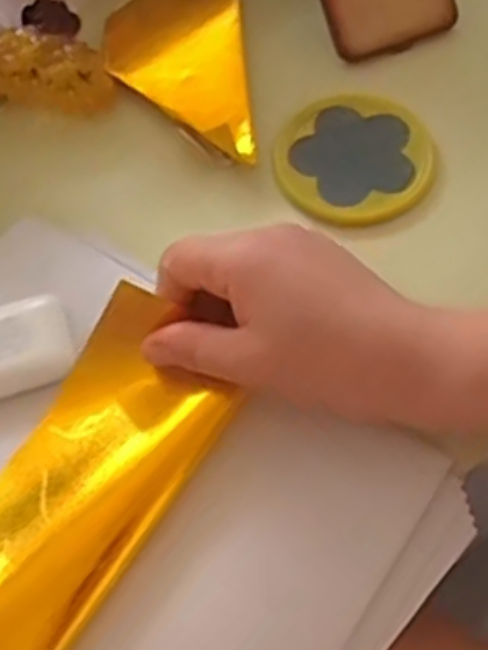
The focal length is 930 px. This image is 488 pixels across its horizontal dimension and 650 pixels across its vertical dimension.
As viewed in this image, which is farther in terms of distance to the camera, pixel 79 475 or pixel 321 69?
pixel 321 69

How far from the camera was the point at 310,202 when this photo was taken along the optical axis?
48.3 cm

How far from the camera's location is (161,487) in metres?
0.40

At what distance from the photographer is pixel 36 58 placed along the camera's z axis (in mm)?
509

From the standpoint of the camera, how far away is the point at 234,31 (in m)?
0.53

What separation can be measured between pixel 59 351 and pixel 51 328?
11 mm

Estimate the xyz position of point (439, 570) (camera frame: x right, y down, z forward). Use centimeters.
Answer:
(8.3, 10.3, 40.3)

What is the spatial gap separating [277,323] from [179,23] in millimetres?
251

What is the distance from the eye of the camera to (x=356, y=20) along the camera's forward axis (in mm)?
519

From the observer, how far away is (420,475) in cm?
40.0

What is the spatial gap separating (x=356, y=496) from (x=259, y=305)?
9.2 centimetres

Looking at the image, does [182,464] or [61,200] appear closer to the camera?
[182,464]

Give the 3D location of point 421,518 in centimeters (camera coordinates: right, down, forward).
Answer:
(7.5, 8.1, 40.2)

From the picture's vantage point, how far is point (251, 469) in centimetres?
40.2

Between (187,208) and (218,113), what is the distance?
5.4cm

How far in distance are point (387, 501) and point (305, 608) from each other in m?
0.05

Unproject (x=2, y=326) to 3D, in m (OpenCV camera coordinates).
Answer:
(-0.112, 0.000, 0.438)

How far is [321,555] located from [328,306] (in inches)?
4.17

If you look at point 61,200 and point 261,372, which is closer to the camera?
point 261,372

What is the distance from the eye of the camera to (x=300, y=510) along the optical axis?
397 mm

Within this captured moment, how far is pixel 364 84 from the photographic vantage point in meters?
0.52
